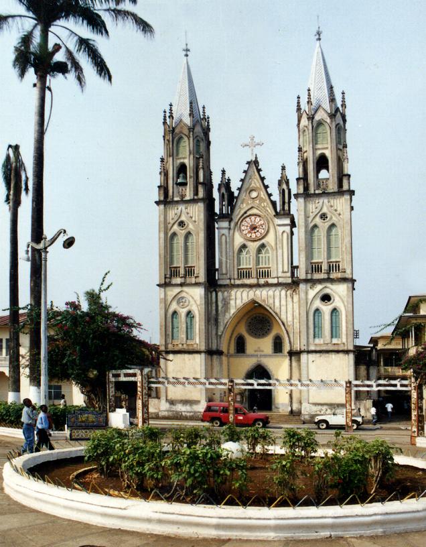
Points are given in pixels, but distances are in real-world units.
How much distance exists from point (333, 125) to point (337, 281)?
10.5 m

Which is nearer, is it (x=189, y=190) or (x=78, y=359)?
(x=78, y=359)

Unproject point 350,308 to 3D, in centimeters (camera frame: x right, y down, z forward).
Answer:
(847, 212, 4103)

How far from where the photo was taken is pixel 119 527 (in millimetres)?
8633

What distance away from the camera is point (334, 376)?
134 feet

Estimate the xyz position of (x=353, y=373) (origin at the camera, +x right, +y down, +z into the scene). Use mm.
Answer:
(8505, 6029, 40406)

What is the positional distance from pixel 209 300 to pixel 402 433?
16679 mm

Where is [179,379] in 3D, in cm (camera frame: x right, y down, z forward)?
(-179, 560, 3519)

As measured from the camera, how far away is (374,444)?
33.4 ft

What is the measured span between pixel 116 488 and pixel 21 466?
98.7 inches

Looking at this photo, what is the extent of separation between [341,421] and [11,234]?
62.1 feet

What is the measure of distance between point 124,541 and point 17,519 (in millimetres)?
1954

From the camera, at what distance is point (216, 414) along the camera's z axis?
3578cm

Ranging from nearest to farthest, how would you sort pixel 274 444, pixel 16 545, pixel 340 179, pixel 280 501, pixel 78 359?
pixel 16 545, pixel 280 501, pixel 274 444, pixel 78 359, pixel 340 179

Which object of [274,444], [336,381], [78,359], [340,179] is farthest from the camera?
[340,179]

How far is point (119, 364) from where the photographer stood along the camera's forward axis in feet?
93.7

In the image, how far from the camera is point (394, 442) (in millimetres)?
25125

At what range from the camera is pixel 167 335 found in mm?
43594

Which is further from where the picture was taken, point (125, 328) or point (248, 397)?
point (248, 397)

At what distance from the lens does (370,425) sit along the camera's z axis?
37.8m

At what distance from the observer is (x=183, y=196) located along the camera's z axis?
45156mm

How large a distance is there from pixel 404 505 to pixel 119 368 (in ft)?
69.1
